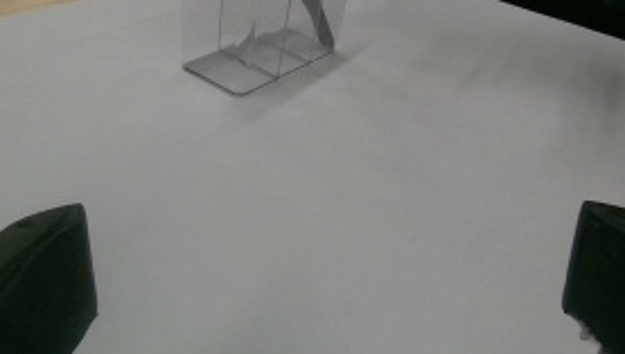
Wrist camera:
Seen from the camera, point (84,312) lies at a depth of 7.8 cm.
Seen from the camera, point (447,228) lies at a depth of 26.8 cm.
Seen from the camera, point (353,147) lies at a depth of 31.1 cm.
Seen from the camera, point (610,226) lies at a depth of 7.6 cm.
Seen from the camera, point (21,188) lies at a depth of 22.9 cm.
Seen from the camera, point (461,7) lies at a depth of 57.2 cm.
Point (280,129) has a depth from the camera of 31.3 cm.
